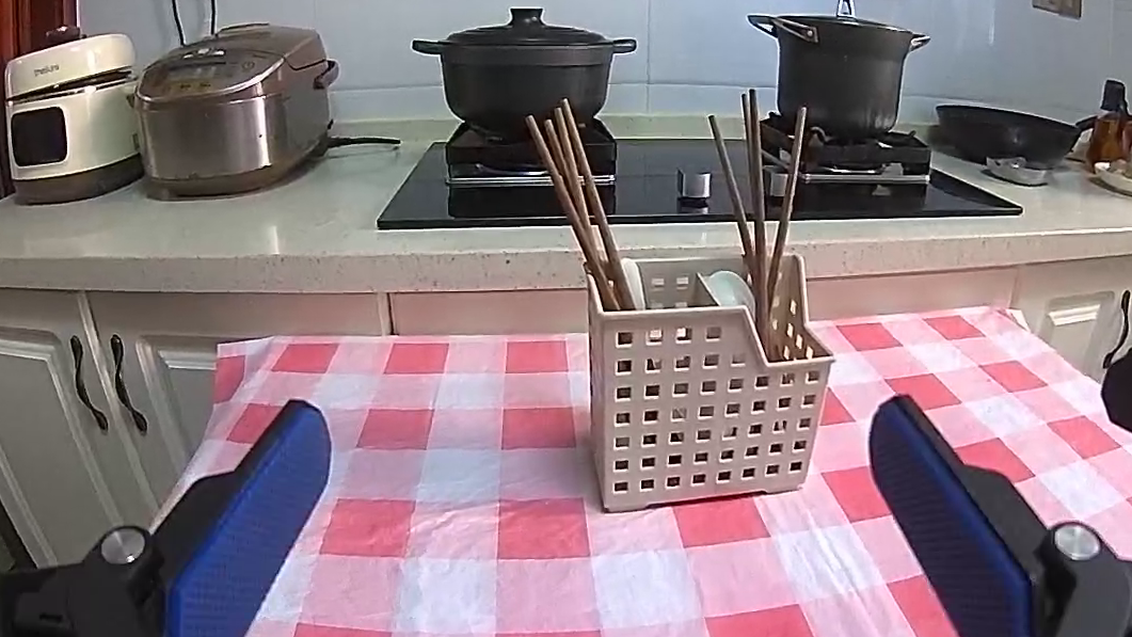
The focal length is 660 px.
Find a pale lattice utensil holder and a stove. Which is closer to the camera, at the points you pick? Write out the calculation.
Pale lattice utensil holder: pixel (695, 413), depth ≈ 38.0 cm
Stove: pixel (469, 181), depth ≈ 79.6 cm
Depths: 38.0 < 79.6
Closer to the camera: pale lattice utensil holder
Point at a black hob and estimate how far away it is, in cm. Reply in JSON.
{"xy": [647, 168], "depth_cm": 91.6}
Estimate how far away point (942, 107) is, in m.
1.166
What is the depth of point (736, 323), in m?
0.362
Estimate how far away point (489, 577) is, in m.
0.340
